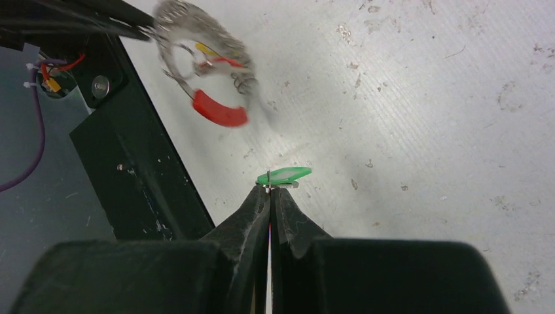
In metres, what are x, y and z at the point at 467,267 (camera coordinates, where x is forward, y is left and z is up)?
(0.032, -0.022, -0.013)

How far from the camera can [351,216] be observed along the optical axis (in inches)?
10.77

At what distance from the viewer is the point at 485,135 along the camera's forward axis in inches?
9.39

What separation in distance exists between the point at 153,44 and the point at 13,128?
279mm

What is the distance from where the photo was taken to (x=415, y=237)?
10.08 inches

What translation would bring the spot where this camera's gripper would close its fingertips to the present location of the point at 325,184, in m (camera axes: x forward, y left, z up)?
(0.132, -0.053, -0.009)

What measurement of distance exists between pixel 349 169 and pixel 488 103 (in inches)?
5.08

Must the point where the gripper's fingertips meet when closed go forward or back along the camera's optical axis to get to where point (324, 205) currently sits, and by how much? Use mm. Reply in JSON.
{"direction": "forward", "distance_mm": 132}

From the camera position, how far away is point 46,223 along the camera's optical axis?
40.6cm

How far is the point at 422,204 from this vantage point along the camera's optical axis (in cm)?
25.4

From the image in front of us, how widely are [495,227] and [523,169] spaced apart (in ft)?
0.17

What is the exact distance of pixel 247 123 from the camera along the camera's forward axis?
0.31 meters

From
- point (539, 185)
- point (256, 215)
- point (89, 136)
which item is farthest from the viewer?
point (89, 136)

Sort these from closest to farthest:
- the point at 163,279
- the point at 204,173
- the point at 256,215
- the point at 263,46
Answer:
1. the point at 163,279
2. the point at 256,215
3. the point at 263,46
4. the point at 204,173

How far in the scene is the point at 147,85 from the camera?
1.146 feet

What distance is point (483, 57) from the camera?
23.9cm

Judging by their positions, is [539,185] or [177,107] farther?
[177,107]

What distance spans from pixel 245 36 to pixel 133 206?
0.25 m

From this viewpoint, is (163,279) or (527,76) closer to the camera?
(163,279)

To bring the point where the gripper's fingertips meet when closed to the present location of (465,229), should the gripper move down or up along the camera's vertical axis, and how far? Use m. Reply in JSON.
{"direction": "down", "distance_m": 0.045}

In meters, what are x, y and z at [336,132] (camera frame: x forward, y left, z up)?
(0.278, -0.059, 0.024)

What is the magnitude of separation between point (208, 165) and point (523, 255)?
303 mm

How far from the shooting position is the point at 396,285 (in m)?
0.03

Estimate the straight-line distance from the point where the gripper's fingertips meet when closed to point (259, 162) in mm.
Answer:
155

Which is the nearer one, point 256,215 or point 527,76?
point 256,215

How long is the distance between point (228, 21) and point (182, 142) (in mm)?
146

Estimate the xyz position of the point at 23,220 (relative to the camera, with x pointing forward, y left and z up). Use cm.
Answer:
(42.2, 37.9, -9.6)
